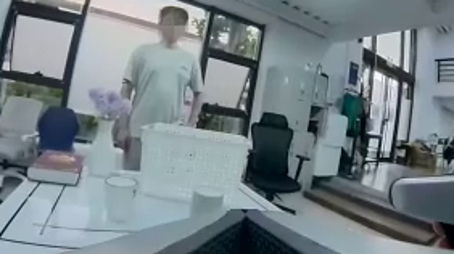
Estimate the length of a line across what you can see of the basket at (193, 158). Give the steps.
True size ≈ 31.1 cm
Opposite edges: (142, 159), (243, 166)
Size in the image = √((243 - 142)² + (166 - 159)²) = 101 px
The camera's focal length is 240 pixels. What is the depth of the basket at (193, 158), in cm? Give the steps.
Depth = focal length · true size / size in the image = 240 · 31.1 / 101 = 73.9 cm
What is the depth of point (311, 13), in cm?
381.7
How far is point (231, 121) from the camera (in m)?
3.791
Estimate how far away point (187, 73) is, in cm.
168.4
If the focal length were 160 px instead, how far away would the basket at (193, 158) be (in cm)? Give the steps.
Depth = focal length · true size / size in the image = 160 · 31.1 / 101 = 49.3 cm
